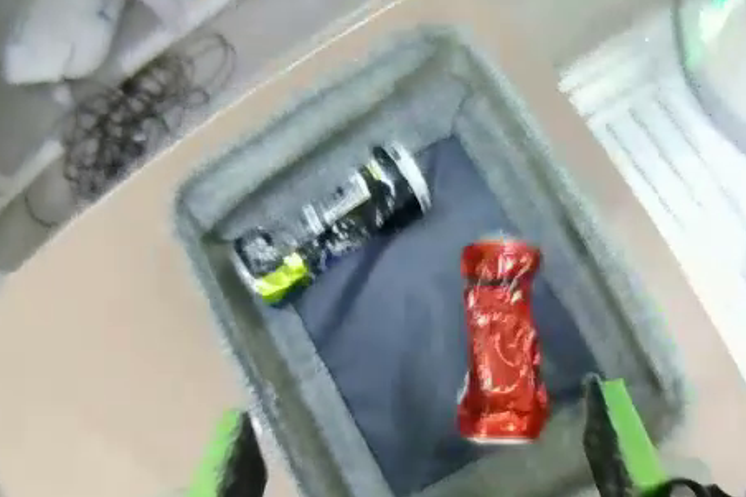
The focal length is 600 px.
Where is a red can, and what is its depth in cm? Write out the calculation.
Position in the image: (500, 336)
Opposite edges: (503, 238), (503, 443)
Size in pixels = 443 - 238 = 205 px
Physical size ≈ 12.1 cm
Depth = focal length · physical size / size in pixels = 600 · 12.1 / 205 = 35.4 cm
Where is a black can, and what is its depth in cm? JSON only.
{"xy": [337, 223], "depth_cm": 38.4}
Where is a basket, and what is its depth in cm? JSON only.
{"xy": [221, 263], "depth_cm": 39.3}
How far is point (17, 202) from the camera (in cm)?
155.6
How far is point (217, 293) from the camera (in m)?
0.36
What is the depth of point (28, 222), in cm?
153.5
